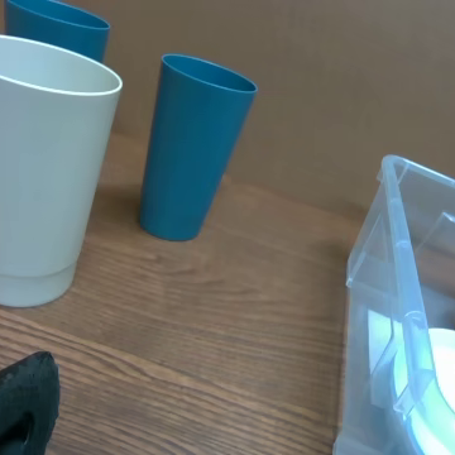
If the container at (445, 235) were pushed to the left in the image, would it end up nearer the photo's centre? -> yes
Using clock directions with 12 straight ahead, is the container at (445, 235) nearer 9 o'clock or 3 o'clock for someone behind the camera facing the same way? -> 3 o'clock
